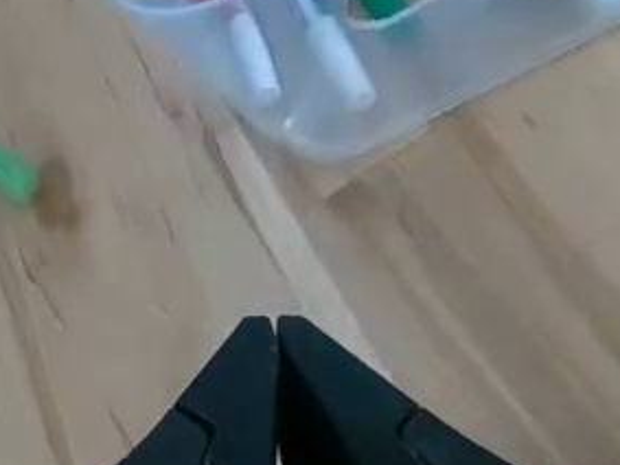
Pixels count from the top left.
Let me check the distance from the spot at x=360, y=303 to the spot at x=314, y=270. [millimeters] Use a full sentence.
Measured in 3D, the distance from the spot at x=360, y=303 to the spot at x=314, y=270 is 16 millimeters.
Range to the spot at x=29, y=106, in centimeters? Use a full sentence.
The spot at x=29, y=106 appears at a camera distance of 24.9 centimeters.
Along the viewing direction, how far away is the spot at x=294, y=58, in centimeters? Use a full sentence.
Along the camera's viewing axis, the spot at x=294, y=58 is 20.5 centimeters out.
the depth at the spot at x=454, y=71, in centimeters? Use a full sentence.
The spot at x=454, y=71 lies at roughly 19.8 centimeters from the camera.
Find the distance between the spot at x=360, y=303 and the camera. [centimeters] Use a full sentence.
The distance from the camera to the spot at x=360, y=303 is 18.3 centimeters.
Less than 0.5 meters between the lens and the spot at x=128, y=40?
Yes
